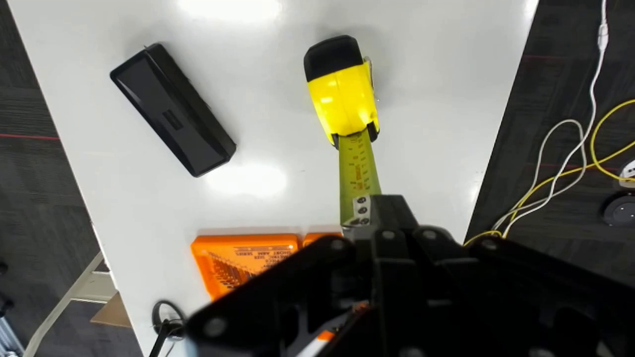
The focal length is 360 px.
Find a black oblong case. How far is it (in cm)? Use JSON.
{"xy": [174, 111], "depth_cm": 33.0}
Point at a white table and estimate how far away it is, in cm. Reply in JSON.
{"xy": [427, 123], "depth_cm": 35.3}
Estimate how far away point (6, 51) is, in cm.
132.1
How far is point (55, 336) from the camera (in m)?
2.233
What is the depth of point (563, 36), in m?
1.225
